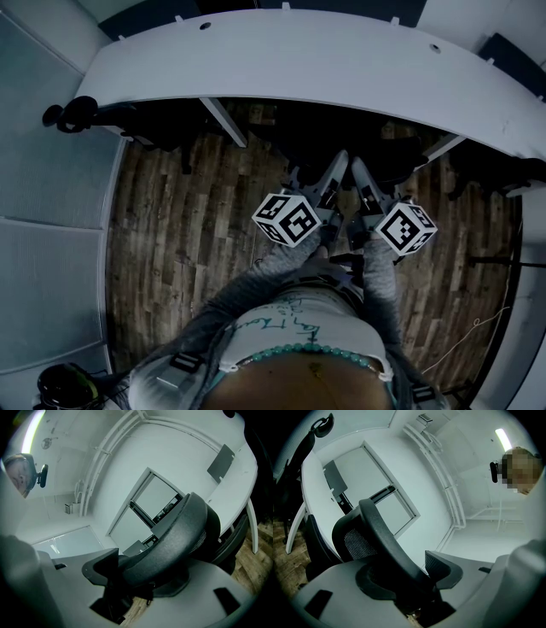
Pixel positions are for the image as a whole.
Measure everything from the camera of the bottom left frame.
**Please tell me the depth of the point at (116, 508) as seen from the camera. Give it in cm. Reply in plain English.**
Measured from the camera, the point at (116, 508) is 141.8 cm away.

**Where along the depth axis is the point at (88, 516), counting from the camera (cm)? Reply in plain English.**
In camera coordinates, the point at (88, 516) has a depth of 201.1 cm.

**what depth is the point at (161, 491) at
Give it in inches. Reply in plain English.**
Seen from the camera, the point at (161, 491) lies at a depth of 41.5 in.

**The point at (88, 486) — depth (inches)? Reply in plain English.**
The range from the camera to the point at (88, 486) is 56.2 in.

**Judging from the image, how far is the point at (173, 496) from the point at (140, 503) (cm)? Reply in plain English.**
A straight line from the point at (173, 496) to the point at (140, 503) would be 64.3 cm long.

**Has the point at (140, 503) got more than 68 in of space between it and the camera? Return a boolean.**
False

